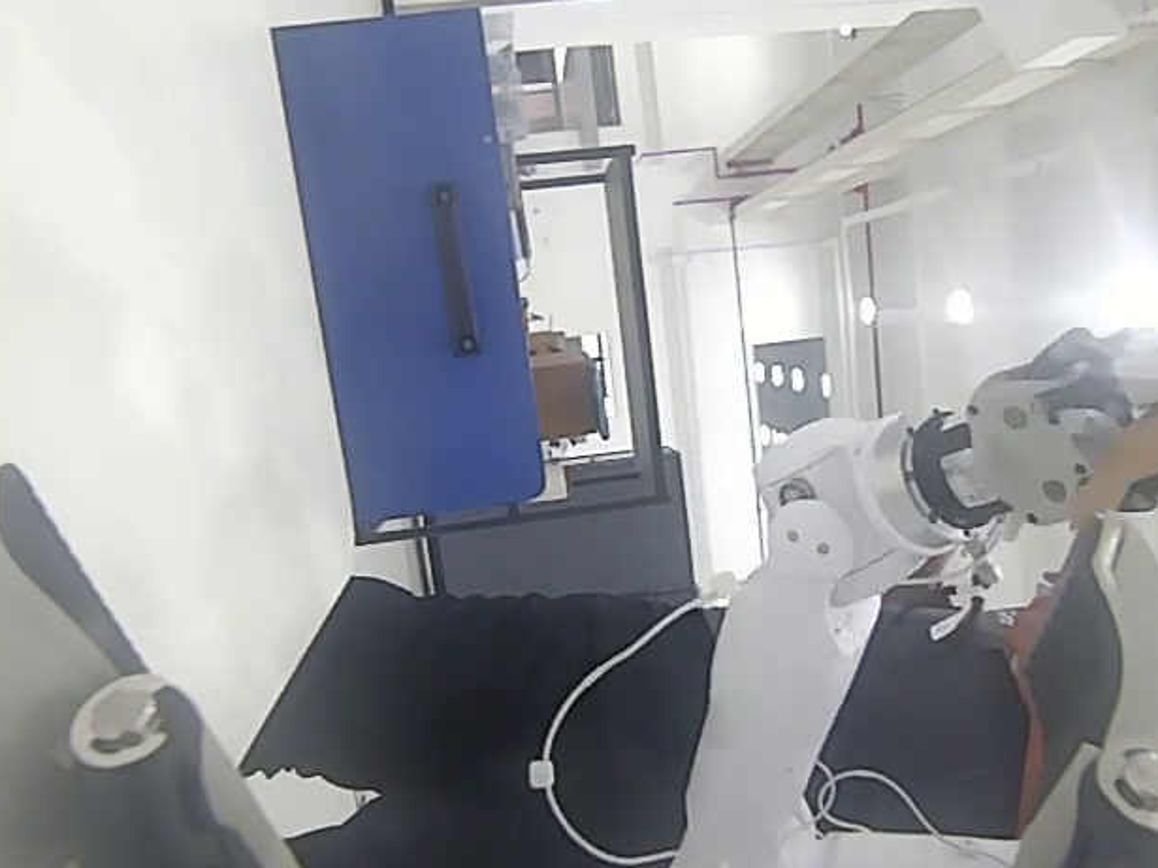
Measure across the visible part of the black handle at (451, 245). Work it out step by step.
True span ≈ 13.5 cm
Edges: (442, 184), (467, 355)
Span in pixels = √((467 − 442)² + (355 − 184)²) = 173 px
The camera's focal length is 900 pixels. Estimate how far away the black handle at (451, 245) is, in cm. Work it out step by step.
Distance = focal length × true span ÷ span in pixels = 900 × 13.5 ÷ 173 = 70.2 cm
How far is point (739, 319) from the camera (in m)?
7.486
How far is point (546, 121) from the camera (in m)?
6.919
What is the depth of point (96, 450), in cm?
29.6
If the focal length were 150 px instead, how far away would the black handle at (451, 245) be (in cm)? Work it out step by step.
Distance = focal length × true span ÷ span in pixels = 150 × 13.5 ÷ 173 = 11.7 cm
